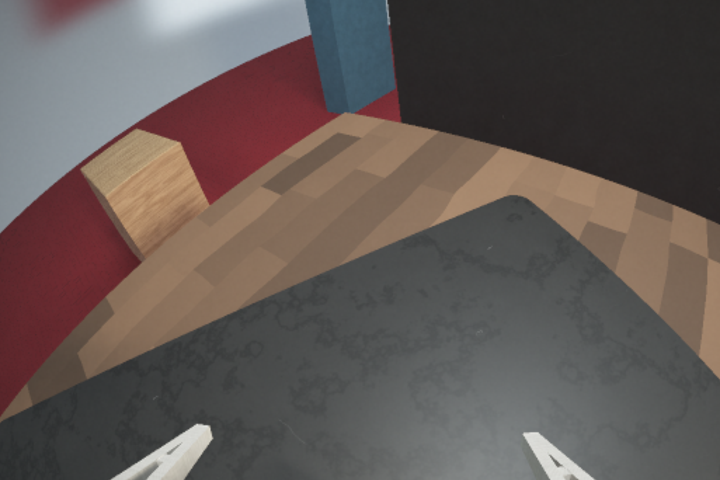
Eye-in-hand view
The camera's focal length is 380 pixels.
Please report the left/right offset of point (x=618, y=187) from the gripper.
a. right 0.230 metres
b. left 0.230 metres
a.
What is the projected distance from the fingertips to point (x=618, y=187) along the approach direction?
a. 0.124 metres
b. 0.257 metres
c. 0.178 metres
b.
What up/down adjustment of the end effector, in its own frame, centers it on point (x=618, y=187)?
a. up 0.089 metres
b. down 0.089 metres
a.
